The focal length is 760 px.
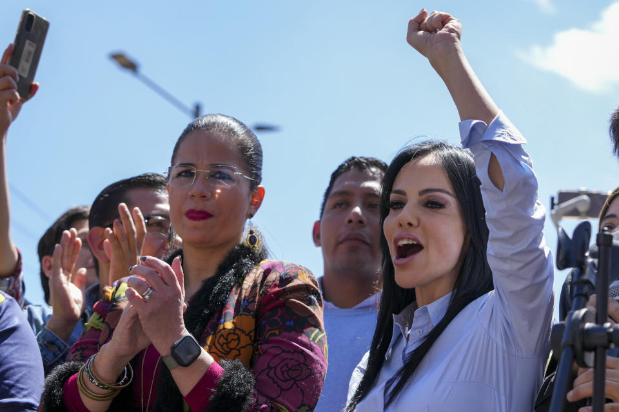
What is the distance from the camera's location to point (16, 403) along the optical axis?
3207 mm

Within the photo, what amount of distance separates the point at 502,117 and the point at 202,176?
4.75 ft

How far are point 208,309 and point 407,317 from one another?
825 millimetres

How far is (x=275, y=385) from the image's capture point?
2.78m

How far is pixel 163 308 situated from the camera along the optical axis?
273cm

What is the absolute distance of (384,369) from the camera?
2.98 metres

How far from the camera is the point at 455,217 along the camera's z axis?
299 centimetres

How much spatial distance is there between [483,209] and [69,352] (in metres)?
1.86

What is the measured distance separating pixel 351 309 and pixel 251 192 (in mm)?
1345

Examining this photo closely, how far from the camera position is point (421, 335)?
2.89 m

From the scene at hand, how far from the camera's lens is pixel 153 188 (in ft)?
15.3

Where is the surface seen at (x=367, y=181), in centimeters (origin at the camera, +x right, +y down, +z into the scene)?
(38, -16, 495)

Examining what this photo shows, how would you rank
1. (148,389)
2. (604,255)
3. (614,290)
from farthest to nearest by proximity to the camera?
(148,389) → (614,290) → (604,255)

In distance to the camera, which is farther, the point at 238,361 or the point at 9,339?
the point at 9,339

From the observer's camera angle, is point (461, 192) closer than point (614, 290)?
No

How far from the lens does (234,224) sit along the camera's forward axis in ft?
11.2

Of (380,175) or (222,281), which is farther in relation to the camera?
(380,175)

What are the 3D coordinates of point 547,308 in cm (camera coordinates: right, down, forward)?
(77, 33, 248)

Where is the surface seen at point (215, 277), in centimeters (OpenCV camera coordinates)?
(-40, 30, 322)

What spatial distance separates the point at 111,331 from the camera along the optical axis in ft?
10.6

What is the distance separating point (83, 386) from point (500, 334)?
158 centimetres

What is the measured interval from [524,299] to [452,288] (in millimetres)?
553

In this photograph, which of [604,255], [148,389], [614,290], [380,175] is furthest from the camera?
[380,175]
